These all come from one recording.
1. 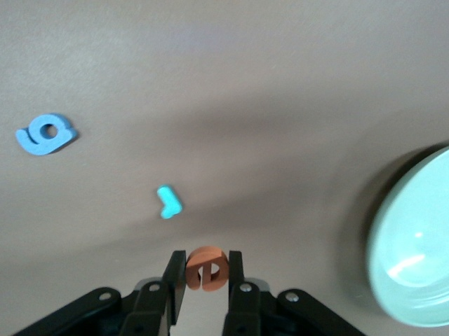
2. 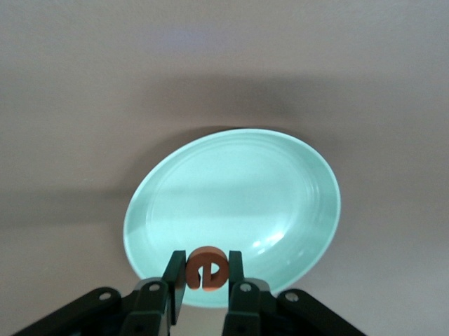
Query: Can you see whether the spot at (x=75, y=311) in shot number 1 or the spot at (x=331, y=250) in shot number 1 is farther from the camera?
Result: spot at (x=331, y=250) in shot number 1
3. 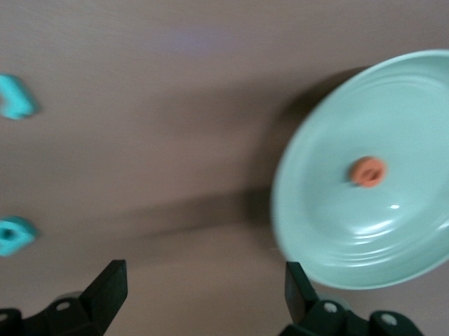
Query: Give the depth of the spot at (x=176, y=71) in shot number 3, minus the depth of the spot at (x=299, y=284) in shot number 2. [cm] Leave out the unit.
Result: -14.9
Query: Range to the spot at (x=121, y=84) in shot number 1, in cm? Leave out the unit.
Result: 19.4
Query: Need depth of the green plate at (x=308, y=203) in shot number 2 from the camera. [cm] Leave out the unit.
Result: 26.5
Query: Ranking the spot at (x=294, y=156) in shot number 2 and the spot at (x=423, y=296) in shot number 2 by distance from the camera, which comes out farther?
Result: spot at (x=423, y=296) in shot number 2
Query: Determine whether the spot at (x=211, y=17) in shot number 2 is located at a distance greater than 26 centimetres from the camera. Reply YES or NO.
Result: NO
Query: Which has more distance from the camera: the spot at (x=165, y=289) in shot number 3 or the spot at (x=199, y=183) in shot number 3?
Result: spot at (x=165, y=289) in shot number 3
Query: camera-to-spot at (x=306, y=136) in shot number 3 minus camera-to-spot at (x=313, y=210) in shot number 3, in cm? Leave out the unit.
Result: -3.3
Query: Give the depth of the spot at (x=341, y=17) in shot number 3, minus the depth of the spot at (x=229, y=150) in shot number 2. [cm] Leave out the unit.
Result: -4.7
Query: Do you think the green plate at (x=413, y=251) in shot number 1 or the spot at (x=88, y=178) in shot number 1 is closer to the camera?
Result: spot at (x=88, y=178) in shot number 1
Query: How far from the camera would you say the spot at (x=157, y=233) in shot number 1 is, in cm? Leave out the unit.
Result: 22.9
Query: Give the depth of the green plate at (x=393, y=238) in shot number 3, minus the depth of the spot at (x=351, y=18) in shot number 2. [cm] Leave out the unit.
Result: 4.4
